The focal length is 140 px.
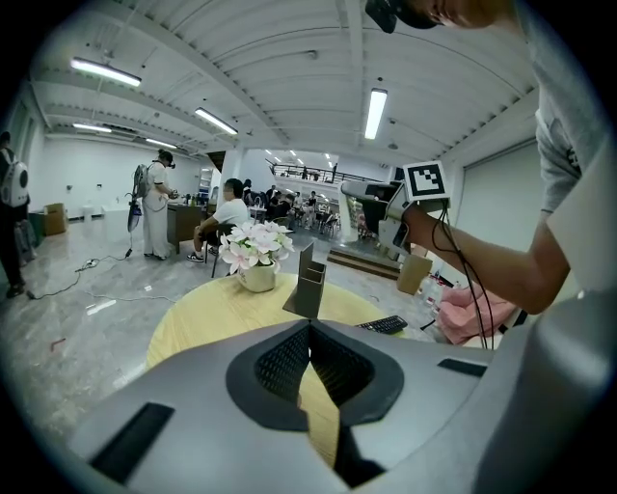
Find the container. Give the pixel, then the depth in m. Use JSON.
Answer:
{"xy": [311, 283], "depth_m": 0.326}

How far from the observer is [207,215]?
4635 mm

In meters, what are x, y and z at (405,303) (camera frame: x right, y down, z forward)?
(1.577, 0.861, 2.004)

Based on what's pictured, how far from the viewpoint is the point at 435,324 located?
4.908 ft

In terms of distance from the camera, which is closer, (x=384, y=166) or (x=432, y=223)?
(x=432, y=223)

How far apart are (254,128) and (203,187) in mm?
3152

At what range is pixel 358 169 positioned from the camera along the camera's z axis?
4277 mm

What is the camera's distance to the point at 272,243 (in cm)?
34.1

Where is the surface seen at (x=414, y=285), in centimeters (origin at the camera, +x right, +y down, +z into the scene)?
(198.3, 65.5, 231.0)

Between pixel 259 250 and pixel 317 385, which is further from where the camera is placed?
pixel 259 250

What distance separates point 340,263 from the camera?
10.628ft

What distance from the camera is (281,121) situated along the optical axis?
2612mm

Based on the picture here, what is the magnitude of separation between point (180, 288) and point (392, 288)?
326.8 centimetres

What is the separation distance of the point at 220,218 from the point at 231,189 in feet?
1.206

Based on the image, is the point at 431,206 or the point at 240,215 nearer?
the point at 431,206

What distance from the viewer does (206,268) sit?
5.828 ft

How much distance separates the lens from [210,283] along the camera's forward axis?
1.220 feet

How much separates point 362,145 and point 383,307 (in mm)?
3587
